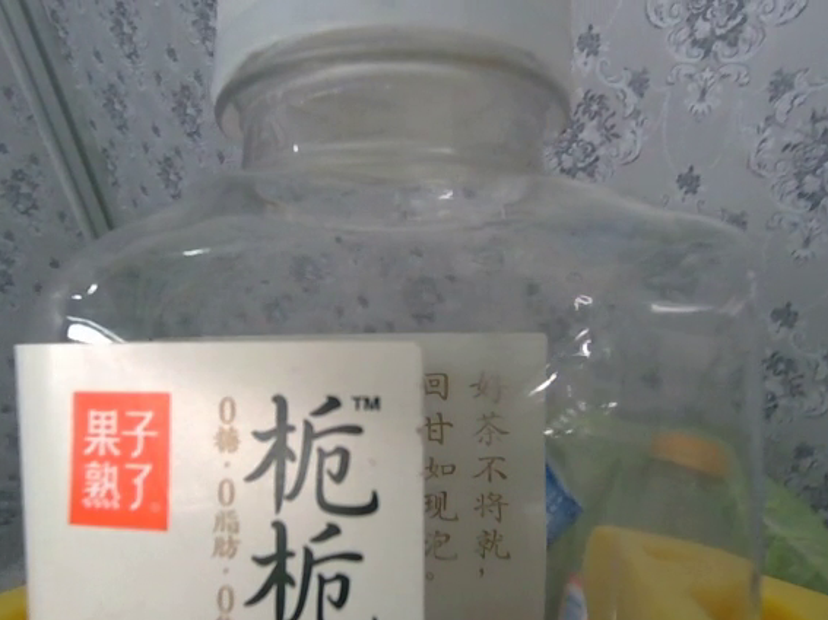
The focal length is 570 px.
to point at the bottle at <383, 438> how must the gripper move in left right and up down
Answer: Approximately 0.1 inches to the left and 1.8 inches up.
